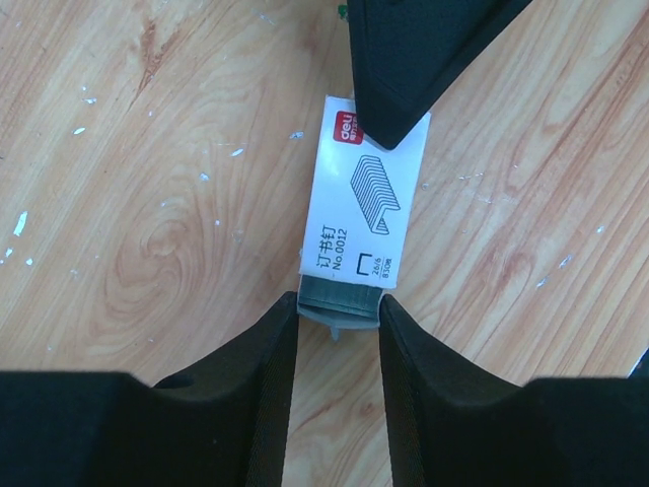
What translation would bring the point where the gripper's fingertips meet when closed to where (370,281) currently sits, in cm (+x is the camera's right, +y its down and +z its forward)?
(1.0, -0.8, -1.4)

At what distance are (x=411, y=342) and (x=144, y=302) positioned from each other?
100 millimetres

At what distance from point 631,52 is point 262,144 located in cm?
13.1

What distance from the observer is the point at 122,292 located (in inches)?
6.10

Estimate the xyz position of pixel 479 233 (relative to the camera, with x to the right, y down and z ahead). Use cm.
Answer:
(5.4, -0.3, 15.1)

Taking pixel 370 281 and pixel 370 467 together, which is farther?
pixel 370 467

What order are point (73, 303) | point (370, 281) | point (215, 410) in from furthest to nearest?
point (73, 303)
point (370, 281)
point (215, 410)

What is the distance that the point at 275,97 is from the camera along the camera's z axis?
0.150 meters

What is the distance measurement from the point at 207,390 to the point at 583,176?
143mm

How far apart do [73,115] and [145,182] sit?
0.109 ft

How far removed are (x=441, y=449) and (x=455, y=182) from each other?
11.2 cm

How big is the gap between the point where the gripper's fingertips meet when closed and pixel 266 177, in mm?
50

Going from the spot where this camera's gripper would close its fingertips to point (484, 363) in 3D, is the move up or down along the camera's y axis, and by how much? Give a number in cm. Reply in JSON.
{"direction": "down", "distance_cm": 2.3}

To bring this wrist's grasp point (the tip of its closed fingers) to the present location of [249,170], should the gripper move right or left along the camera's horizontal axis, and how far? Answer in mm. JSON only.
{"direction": "left", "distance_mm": 30}

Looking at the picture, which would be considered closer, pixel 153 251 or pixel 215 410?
pixel 215 410

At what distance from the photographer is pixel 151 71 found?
0.494ft

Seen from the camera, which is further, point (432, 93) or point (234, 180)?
point (234, 180)

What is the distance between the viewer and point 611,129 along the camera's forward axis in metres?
0.148

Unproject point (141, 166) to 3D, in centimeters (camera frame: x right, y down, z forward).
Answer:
(-6.3, -2.6, 15.2)

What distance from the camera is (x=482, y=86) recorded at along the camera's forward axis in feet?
0.486

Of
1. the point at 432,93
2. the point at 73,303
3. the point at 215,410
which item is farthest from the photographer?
the point at 73,303

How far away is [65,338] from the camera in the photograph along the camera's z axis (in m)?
0.156

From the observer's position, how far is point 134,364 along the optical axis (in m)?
0.156

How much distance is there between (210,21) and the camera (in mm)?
149

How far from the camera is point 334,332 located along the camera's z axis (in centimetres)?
15.3

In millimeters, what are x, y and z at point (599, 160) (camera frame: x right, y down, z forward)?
(96, -29, 149)

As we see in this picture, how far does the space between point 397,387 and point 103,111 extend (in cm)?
13.3
